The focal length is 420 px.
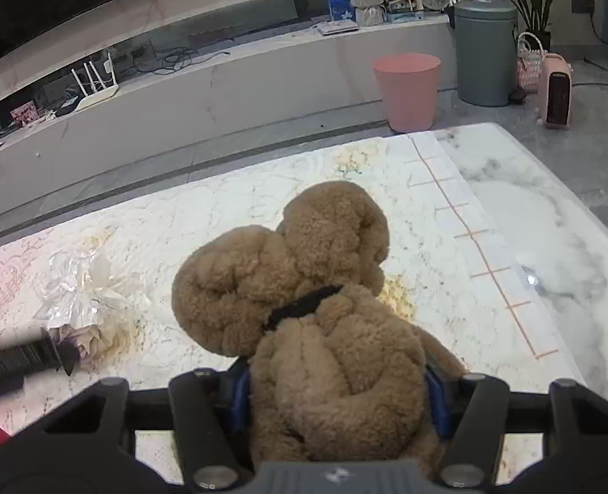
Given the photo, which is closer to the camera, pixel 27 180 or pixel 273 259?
pixel 273 259

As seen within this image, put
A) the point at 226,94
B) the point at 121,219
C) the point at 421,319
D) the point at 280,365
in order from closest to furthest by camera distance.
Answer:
the point at 280,365 < the point at 421,319 < the point at 121,219 < the point at 226,94

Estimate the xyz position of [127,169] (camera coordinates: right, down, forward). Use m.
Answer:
(-0.731, -0.316, 1.610)

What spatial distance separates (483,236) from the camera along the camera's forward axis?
0.338 metres

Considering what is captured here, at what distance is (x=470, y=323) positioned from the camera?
277 millimetres

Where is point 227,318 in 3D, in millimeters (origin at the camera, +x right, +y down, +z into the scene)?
(-21, 19, 110)

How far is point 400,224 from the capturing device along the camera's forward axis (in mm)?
372

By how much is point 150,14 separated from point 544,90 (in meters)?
1.540

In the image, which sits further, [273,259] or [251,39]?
[251,39]

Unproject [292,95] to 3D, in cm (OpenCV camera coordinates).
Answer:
(-5.0, -57.8, 154.5)

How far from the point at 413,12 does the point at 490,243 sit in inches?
58.97

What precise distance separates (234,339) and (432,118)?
1.361 metres

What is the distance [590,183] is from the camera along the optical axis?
3.105ft

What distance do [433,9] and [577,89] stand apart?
703mm

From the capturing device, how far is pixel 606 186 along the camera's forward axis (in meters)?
0.929

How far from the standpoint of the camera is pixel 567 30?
5.278ft

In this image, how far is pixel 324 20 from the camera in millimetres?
1602

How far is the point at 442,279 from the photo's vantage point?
0.312 meters

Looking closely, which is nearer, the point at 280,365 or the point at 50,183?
the point at 280,365

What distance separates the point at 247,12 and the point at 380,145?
1.429 m

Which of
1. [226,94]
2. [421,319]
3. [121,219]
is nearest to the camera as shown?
[421,319]

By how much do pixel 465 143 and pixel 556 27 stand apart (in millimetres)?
1825

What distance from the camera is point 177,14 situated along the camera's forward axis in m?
1.512
